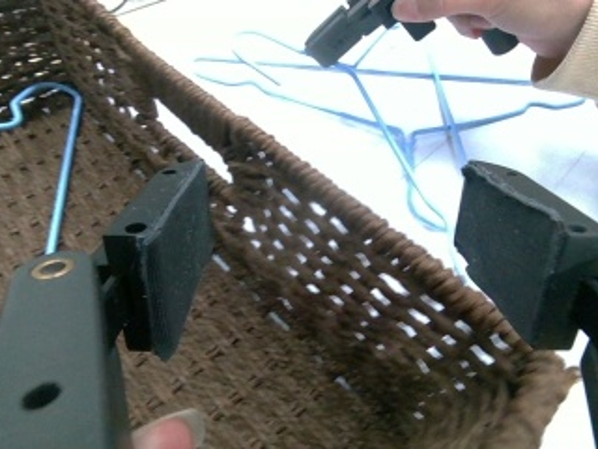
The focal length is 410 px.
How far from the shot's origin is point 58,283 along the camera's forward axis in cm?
7.0

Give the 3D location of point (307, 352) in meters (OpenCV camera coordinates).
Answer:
(0.005, 0.071, 0.225)

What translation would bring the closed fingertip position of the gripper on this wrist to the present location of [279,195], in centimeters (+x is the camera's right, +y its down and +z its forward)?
(-1.6, -0.8, 6.8)

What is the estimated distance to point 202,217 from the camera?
0.352 ft

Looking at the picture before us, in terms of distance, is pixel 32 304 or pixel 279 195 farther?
pixel 279 195

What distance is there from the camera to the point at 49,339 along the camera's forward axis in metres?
0.058

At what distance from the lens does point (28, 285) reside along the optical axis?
0.228ft

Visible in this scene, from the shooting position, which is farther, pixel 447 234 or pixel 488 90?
pixel 488 90

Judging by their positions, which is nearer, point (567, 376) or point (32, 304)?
point (32, 304)

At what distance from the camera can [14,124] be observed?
275mm

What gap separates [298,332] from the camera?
0.229m

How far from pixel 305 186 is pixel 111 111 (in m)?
0.191

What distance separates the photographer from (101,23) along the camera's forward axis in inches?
8.81

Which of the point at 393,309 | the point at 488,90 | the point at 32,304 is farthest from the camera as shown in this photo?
the point at 488,90

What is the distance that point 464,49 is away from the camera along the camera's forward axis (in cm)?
44.2

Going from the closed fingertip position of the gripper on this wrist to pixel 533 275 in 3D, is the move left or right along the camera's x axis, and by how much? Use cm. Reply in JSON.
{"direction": "right", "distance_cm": 4.2}

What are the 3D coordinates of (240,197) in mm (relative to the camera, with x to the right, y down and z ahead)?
(-29, -13, 200)

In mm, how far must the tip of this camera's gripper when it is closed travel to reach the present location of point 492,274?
45

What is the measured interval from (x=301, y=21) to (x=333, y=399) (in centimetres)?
40.7

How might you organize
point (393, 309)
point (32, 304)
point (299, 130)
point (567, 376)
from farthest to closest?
point (299, 130)
point (393, 309)
point (567, 376)
point (32, 304)

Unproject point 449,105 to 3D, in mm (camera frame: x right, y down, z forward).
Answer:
(142, -112, 378)

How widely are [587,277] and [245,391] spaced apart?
174mm

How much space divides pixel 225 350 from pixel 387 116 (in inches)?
9.76

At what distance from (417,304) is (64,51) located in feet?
1.036

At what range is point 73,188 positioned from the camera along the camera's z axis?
28.5 cm

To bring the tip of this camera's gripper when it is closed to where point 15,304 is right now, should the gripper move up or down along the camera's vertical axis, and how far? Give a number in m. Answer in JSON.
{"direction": "down", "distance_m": 0.017}

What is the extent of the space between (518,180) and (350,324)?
0.102 m
